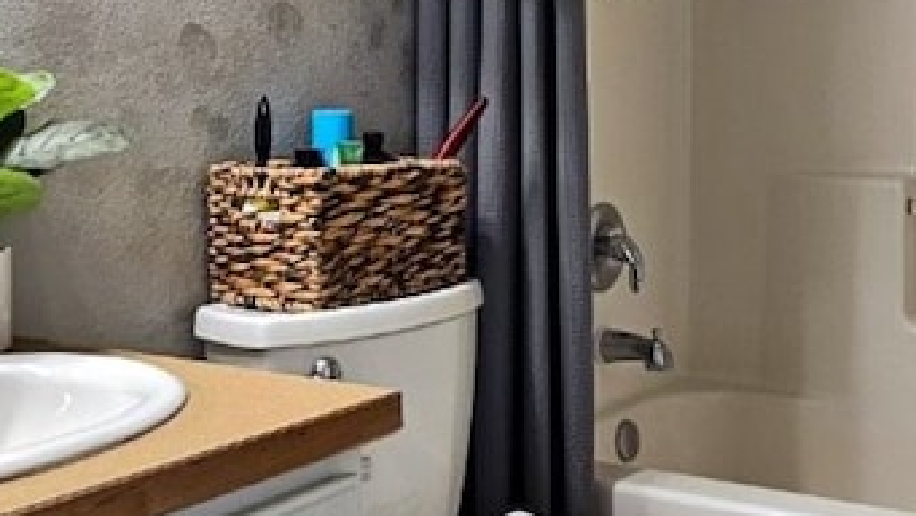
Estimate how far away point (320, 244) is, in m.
1.53
